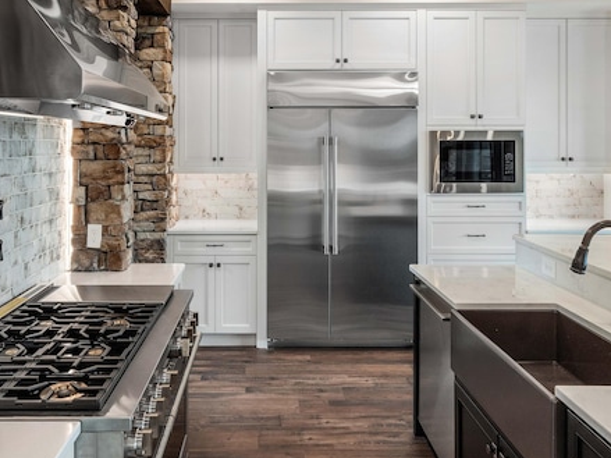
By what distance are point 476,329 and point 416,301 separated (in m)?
0.86

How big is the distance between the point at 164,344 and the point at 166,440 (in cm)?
28

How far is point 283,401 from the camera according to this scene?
375 centimetres

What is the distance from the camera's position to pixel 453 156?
4662 millimetres

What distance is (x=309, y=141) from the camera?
182 inches

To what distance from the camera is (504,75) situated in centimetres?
465

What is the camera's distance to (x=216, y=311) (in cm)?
483

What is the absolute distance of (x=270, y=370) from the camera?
4.30 metres

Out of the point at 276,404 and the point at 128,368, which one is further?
the point at 276,404

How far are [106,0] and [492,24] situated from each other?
2.77m

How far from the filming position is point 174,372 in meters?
2.05

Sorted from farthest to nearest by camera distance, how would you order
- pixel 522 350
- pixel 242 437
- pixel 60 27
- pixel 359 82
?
1. pixel 359 82
2. pixel 242 437
3. pixel 522 350
4. pixel 60 27

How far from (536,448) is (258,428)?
1.95m

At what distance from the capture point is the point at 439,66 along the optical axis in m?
4.64

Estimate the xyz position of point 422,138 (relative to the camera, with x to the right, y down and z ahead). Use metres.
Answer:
(0.87, -0.67, 4.68)

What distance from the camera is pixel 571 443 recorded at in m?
1.53

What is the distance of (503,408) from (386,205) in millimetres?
2824

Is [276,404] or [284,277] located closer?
[276,404]

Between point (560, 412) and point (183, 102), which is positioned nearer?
point (560, 412)

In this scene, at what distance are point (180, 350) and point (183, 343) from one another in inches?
2.6

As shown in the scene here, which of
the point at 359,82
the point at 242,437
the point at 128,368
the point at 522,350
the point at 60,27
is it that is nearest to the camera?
the point at 60,27

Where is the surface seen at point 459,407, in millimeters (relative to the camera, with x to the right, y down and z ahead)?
(599, 689, 2476)

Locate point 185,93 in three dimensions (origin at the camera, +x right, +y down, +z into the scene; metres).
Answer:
(-0.92, -1.04, 4.93)
